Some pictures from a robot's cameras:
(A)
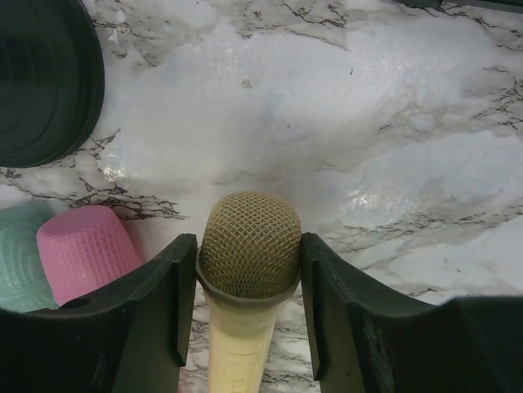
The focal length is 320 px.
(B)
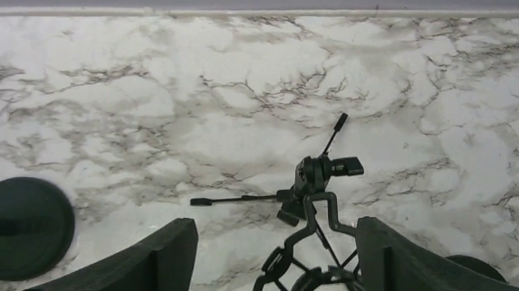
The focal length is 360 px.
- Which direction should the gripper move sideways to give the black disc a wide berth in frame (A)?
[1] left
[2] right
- [2] right
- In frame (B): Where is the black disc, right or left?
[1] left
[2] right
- [1] left
